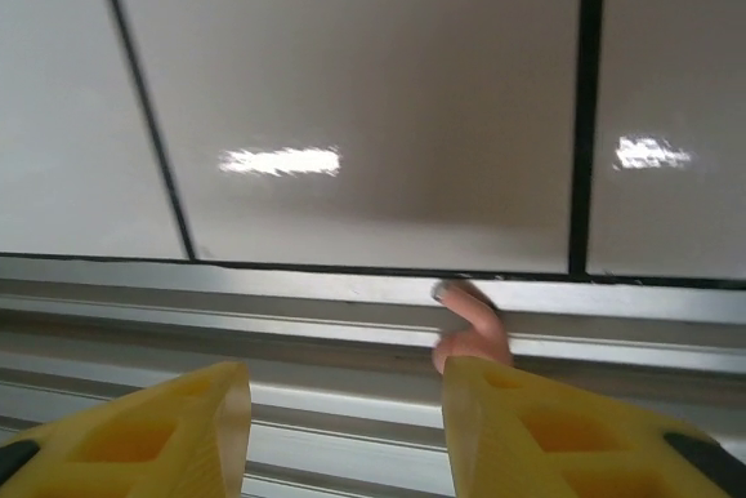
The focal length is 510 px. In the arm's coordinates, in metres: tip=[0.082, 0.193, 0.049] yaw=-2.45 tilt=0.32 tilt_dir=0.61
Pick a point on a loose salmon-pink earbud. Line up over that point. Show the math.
Loose salmon-pink earbud: at (473, 329)
Spot straight below the gripper: (392, 272)
Error right in the picture ≈ 0.021 m
Error up in the picture ≈ -0.020 m
Picture right, in the arm's axes = (cos(yaw), sin(yaw)) = (cos(-2.45), sin(-2.45)) = (-0.770, -0.638)
Picture up, in the arm's axes = (-sin(yaw), cos(yaw)) = (0.638, -0.770)
Move = error right × picture right + error up × picture up = 0.021 × (-0.770, -0.638) + (-0.020) × (0.638, -0.770) = (-0.029, 0.002) m
Goal = tip + move = (0.082, 0.193) + (-0.029, 0.002) = (0.053, 0.195) m
Length of the move = √((-0.029)² + 0.002²) = 0.029 m
Lined up already (within 0.02 m)? 0.029 ≥ 0.02, so no
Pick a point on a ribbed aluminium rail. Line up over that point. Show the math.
Ribbed aluminium rail: at (114, 310)
Spot straight below the gripper: (392, 272)
Error right in the picture ≈ -0.104 m
Error up in the picture ≈ -0.041 m
Picture right, in the arm's axes = (cos(yaw), sin(yaw)) = (cos(-2.45), sin(-2.45)) = (-0.770, -0.638)
Picture up, in the arm's axes = (-sin(yaw), cos(yaw)) = (0.638, -0.770)
Move = error right × picture right + error up × picture up = -0.104 × (-0.770, -0.638) + (-0.041) × (0.638, -0.770) = (0.054, 0.098) m
Goal = tip + move = (0.082, 0.193) + (0.054, 0.098) = (0.136, 0.291) m
Length of the move = √(0.054² + 0.098²) = 0.112 m
Lined up already (within 0.02 m)? 0.112 ≥ 0.02, so no
